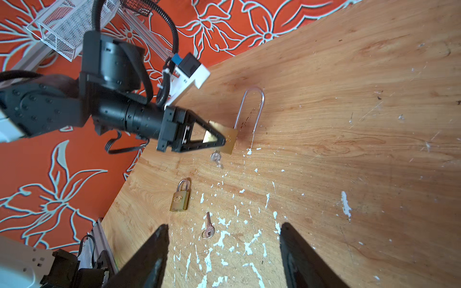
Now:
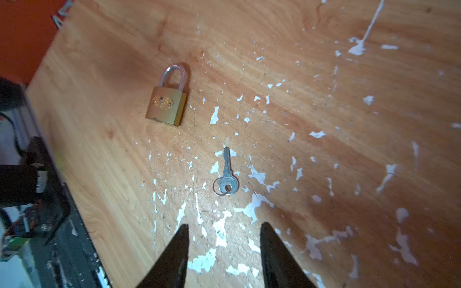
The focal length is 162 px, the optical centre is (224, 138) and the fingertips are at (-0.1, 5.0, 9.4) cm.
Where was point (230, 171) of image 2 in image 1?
[210, 224]
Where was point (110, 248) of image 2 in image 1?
out of view
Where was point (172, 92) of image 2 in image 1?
[182, 192]
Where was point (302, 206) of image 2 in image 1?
[241, 228]
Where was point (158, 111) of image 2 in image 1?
[175, 204]
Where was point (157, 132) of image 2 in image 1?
[175, 218]
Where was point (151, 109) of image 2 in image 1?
[172, 205]
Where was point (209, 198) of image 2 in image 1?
[202, 244]
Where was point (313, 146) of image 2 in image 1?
[241, 197]
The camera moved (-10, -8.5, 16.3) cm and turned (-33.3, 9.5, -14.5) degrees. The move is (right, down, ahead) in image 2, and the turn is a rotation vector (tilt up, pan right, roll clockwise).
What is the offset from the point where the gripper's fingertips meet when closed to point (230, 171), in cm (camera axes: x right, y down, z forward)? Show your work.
Same point in image 1: (210, 224)
Lens distortion: small, but non-square pixels can throw off triangulation
Estimated depth ≈ 16.2 cm
Right of the camera ≈ 0.6 cm
Down from the camera ≈ 3.1 cm
Offset = (right, down, depth) - fingertips = (0.6, 3.1, 16.2) - (-0.1, 5.0, 9.4) = (0.7, -1.9, 6.8) cm
Between the fingers? no
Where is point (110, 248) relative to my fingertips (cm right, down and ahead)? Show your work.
Same point in image 1: out of view, so can't triangulate
Estimated depth ≈ 20.8 cm
Right of the camera ≈ -14.7 cm
Down from the camera ≈ 13.2 cm
Offset = (right, down, depth) - fingertips = (-14.7, 13.2, 20.8) - (-0.1, 5.0, 9.4) = (-14.6, 8.2, 11.4) cm
Between the fingers? no
